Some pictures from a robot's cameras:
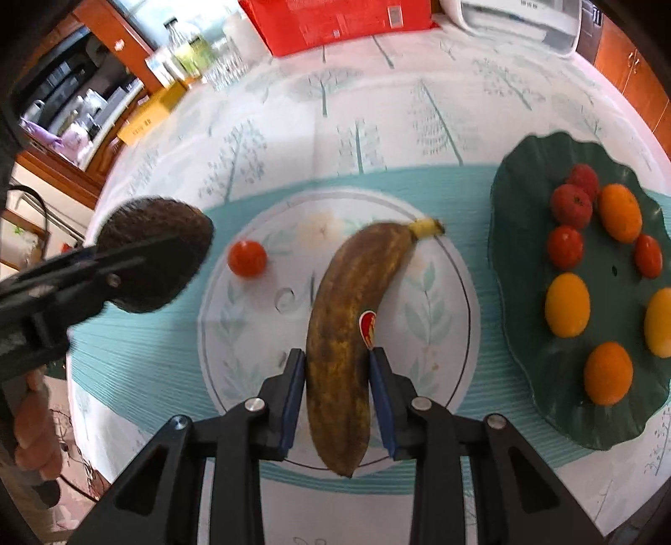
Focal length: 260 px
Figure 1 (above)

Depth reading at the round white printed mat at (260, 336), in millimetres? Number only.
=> 171
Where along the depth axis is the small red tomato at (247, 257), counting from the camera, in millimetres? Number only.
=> 165
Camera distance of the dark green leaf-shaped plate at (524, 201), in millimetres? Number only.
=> 127
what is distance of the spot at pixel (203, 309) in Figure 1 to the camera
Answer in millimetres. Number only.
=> 191
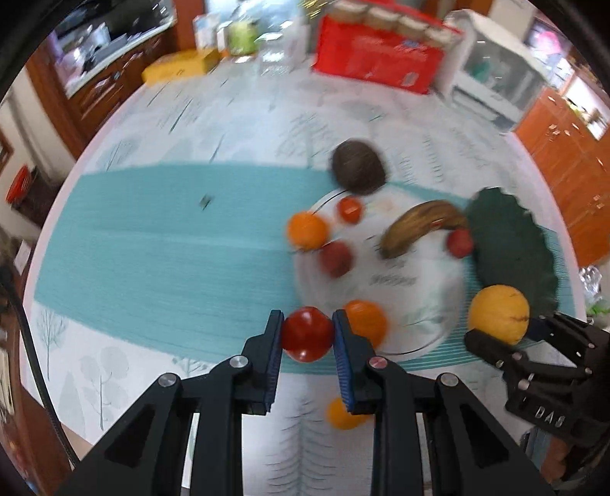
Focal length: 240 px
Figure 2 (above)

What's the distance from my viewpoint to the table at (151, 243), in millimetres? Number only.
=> 218
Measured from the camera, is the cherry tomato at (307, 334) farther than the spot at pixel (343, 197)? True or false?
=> False.
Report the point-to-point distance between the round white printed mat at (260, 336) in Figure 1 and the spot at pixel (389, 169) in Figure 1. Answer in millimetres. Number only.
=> 156
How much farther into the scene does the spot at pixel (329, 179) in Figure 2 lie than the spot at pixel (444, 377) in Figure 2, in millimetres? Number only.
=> 214
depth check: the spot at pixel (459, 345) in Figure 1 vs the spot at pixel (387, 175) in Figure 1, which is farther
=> spot at pixel (387, 175) in Figure 1
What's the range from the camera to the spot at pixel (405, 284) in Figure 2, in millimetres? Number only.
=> 225
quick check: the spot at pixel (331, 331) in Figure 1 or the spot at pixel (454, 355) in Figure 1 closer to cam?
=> spot at pixel (331, 331) in Figure 1
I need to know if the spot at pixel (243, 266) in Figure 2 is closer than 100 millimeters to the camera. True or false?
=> False.
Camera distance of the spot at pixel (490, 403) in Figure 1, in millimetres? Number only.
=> 122
